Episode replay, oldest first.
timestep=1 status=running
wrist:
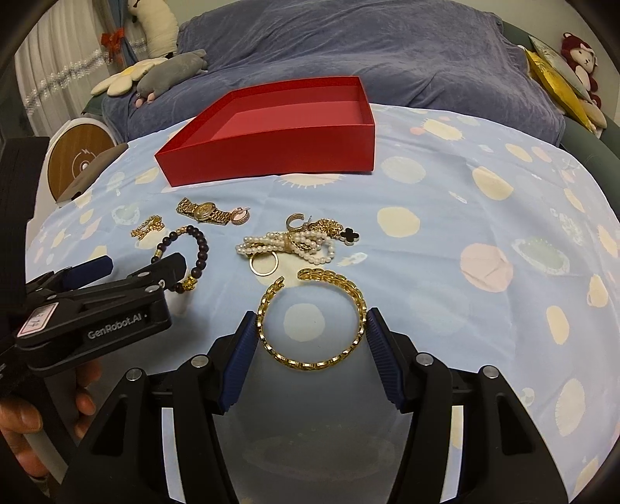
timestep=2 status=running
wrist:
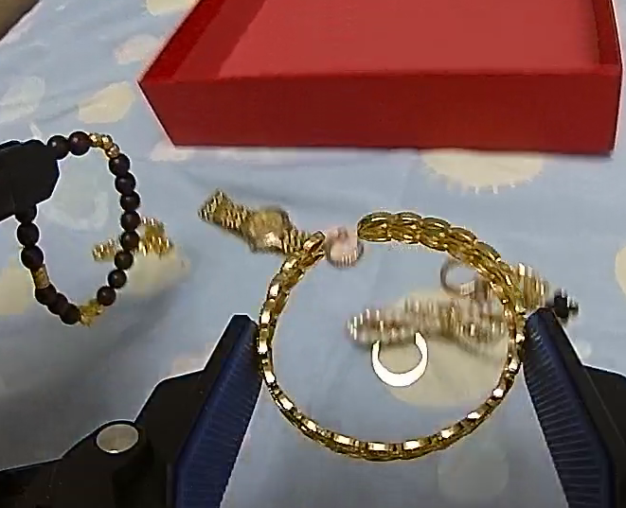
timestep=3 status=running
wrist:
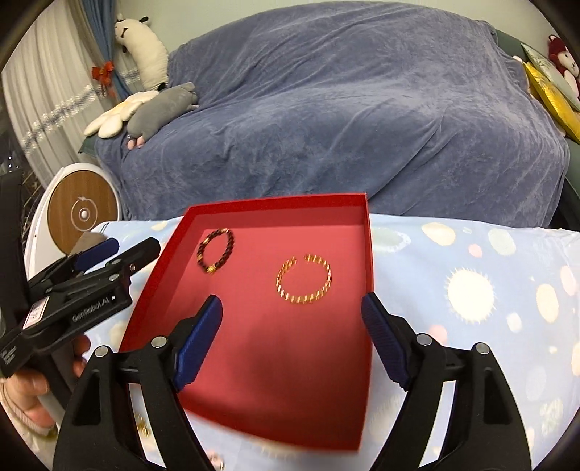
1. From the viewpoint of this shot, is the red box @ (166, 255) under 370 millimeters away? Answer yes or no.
yes
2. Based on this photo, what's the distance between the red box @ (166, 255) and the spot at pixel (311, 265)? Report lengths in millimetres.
181 millimeters
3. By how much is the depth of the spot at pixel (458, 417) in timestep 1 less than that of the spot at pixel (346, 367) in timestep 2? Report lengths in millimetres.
136 millimeters
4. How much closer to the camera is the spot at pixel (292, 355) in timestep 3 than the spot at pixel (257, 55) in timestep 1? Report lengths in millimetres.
711 millimeters
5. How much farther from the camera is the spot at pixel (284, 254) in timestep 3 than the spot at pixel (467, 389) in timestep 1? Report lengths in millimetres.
204 millimeters
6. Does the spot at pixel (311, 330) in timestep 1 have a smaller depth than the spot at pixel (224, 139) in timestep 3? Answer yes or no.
yes
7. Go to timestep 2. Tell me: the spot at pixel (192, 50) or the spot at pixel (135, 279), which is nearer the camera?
the spot at pixel (135, 279)
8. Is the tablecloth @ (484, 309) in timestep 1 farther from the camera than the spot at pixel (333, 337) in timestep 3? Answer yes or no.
no
